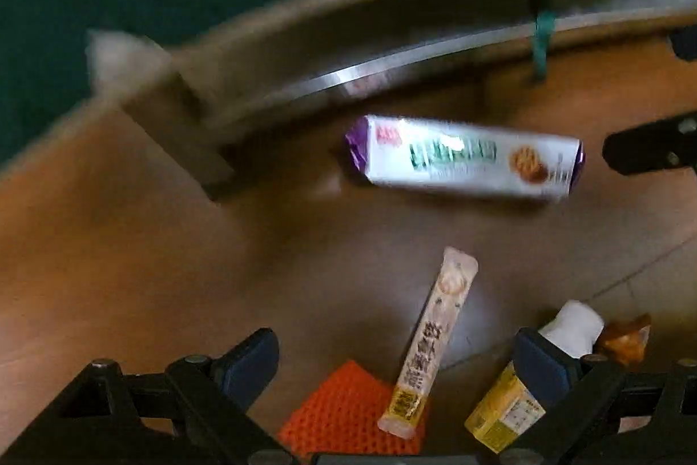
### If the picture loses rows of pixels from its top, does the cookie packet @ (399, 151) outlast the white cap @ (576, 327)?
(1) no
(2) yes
(1)

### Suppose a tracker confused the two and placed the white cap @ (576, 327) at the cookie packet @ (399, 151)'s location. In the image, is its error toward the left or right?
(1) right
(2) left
(2)

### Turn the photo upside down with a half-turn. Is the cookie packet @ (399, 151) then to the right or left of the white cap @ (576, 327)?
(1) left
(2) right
(2)

